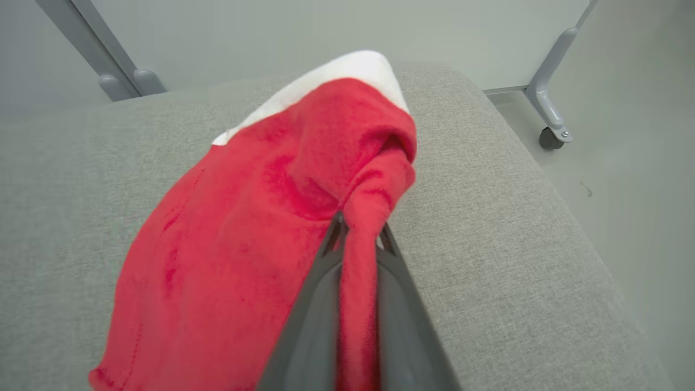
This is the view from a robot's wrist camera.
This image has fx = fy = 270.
the point at x=485, y=131 camera range: 27.6 centimetres
the point at x=481, y=266 observed depth: 19.6 centimetres
foreground pick, the point at x=497, y=300 vs the point at x=506, y=192: The point at x=497, y=300
distance camera to the point at x=444, y=294: 18.4 centimetres
